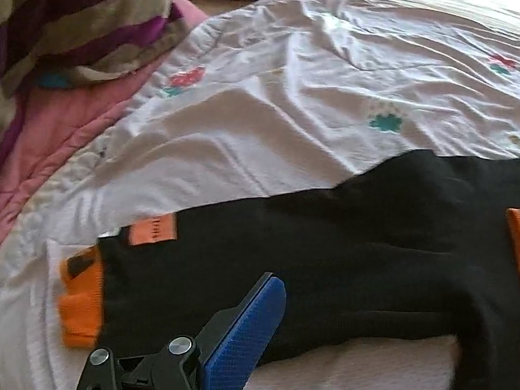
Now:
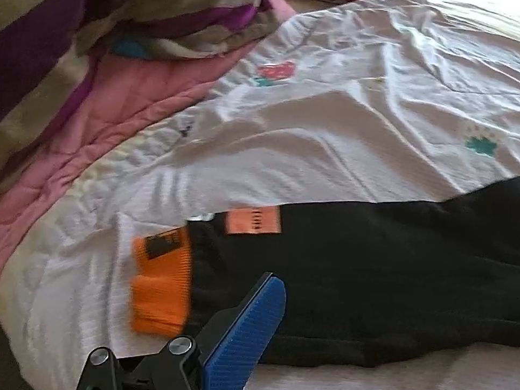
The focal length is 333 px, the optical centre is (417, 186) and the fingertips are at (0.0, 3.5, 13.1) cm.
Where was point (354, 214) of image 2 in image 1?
[244, 211]
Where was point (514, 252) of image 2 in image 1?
[407, 234]
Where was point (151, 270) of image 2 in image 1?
[74, 288]
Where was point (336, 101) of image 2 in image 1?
[232, 99]
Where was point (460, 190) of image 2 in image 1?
[355, 173]
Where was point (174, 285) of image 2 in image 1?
[90, 300]
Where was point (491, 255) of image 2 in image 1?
[381, 239]
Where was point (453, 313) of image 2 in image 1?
[333, 306]
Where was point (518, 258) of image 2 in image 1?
[412, 240]
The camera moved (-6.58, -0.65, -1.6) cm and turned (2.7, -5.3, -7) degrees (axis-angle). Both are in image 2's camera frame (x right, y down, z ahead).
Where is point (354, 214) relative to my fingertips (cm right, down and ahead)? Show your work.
Same point in image 1: (244, 211)
Lens distortion: too large to triangulate
Estimated depth ≈ 26.0 cm
Right of the camera = (x - centre x) × depth / focal length = (354 - 417) × 26.0 / 333 = -4.9 cm
Down from the camera = (y - centre y) × depth / focal length = (214 - 186) × 26.0 / 333 = 2.2 cm
From the fingertips = (right, down, depth) - fingertips = (-4.9, 2.2, 26.0) - (0.0, 3.5, 13.1) = (-4.9, -1.3, 12.9) cm
Is that point where the fingertips would close? no
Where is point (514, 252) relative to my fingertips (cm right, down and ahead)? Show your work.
Same point in image 1: (407, 234)
Lens distortion: small
Corrected for the turn = (407, 234) rotated by (-2.7, 5.3, 7) degrees = (431, 250)
Disparity in x = 431 - 514 = -83 px
Pixels from centre = 431 - 417 = 14 px
Depth = (focal length × move right - pixels from centre × move ahead) / disparity = (333 × (-6.58) - 14 × (-1.6)) / (-83) = (-2191.14 - (-22.4)) / (-83) = -2168.74 / (-83) = 26.1 cm
Right of the camera ≈ 8.0 cm
Down from the camera ≈ 5.4 cm
From the fingertips = (right, down, depth) - fingertips = (8.0, 5.4, 26.1) - (0.0, 3.5, 13.1) = (8.0, 1.9, 13.0) cm
Is that point where the fingertips would close? no
